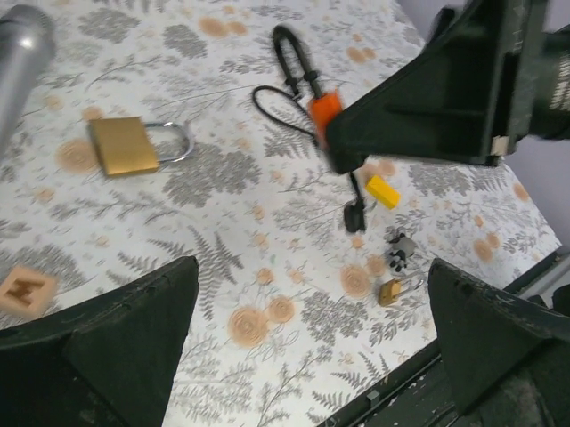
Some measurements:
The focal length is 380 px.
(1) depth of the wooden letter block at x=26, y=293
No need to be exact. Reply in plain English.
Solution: Roughly 28 centimetres.
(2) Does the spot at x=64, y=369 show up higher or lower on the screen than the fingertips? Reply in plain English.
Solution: In the camera image, the spot at x=64, y=369 appears lower than the fingertips.
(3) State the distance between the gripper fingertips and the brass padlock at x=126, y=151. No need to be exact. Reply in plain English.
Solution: Looks like 31 centimetres.
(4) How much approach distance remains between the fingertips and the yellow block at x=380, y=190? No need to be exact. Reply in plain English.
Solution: That'd be 29 centimetres.
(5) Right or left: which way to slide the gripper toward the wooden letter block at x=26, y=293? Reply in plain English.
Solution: It's left for the wooden letter block at x=26, y=293.
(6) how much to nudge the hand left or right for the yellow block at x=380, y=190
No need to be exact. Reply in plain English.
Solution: Looks like 9 centimetres to the right.
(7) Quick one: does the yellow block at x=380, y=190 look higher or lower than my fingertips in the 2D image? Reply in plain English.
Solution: The yellow block at x=380, y=190 is higher in the 2D image.
